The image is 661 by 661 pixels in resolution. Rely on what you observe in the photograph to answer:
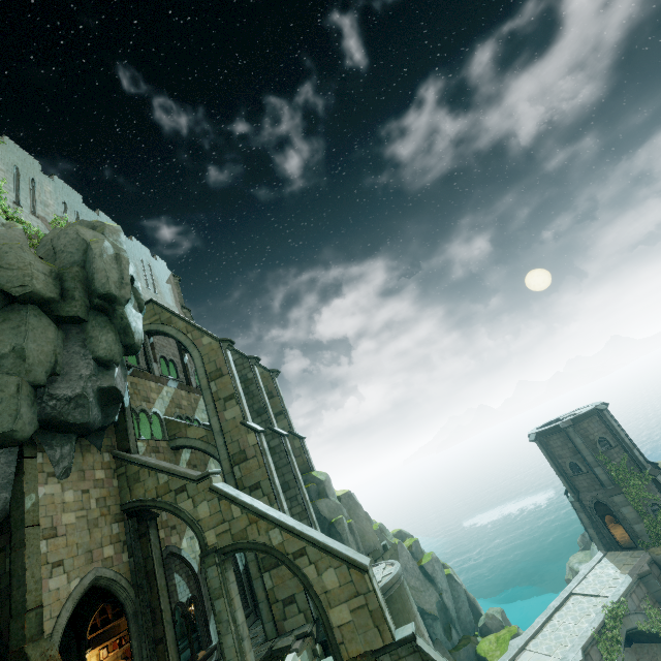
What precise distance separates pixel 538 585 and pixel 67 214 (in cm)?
6859

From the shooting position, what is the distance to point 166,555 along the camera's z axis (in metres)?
16.0

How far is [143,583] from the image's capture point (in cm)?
1380

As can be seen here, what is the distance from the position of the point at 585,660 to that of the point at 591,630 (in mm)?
1925

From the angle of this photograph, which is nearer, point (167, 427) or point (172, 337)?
point (167, 427)

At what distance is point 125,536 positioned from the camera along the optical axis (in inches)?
570

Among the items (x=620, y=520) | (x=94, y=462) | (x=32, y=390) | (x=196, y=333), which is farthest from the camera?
(x=620, y=520)

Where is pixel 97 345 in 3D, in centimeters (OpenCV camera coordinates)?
(-1061, 68, 1506)

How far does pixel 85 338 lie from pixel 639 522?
3830cm

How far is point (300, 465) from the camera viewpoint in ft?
86.3

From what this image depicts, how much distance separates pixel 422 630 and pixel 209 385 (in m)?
17.3

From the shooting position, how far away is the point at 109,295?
1583 centimetres

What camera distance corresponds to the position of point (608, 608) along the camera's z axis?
20.0 meters

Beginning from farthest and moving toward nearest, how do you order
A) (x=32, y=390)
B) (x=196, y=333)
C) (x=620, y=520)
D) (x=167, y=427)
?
(x=620, y=520) → (x=196, y=333) → (x=167, y=427) → (x=32, y=390)

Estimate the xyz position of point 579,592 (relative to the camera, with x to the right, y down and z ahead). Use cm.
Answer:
(1748, 1834, 2316)

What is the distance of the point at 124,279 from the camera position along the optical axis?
1675 centimetres

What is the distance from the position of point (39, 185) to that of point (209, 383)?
1766 centimetres

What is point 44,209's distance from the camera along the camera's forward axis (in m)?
21.5

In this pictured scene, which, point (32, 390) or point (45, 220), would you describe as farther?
point (45, 220)

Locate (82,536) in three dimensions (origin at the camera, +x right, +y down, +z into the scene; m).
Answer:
(-9.60, 7.96, 12.77)

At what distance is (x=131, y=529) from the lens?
14562mm

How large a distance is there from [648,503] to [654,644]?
8773mm

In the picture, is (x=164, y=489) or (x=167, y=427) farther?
(x=167, y=427)
